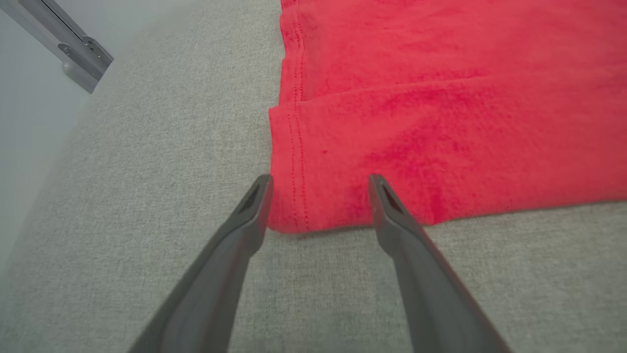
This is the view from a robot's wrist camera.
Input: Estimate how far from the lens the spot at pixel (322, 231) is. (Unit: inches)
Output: It's about 5.1 inches away.
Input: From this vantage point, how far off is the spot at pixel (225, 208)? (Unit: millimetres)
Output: Around 144 millimetres.
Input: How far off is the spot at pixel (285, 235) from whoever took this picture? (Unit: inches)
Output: Approximately 5.2 inches.
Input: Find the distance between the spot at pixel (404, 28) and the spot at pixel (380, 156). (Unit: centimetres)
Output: I get 11.9 centimetres.
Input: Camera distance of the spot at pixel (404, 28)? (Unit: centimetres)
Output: Approximately 18.5 centimetres.
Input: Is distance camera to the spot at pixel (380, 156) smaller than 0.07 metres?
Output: no
